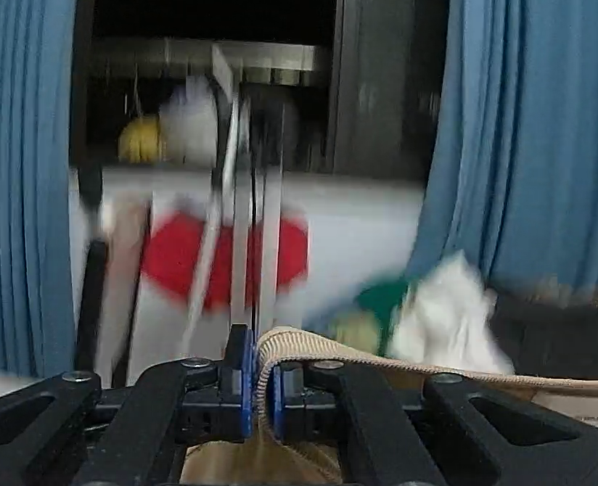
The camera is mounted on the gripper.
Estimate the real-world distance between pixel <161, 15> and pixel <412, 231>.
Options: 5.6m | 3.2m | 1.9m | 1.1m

1.1m

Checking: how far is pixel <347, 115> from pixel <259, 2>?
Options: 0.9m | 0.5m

0.5m

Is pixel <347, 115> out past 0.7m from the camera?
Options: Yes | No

Yes

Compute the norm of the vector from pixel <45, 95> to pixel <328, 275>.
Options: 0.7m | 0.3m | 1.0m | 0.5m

1.0m

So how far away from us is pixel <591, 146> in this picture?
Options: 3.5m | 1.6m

1.6m

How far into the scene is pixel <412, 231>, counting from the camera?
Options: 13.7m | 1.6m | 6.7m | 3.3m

1.6m

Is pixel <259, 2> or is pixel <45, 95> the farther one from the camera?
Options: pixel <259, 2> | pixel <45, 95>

pixel <259, 2>

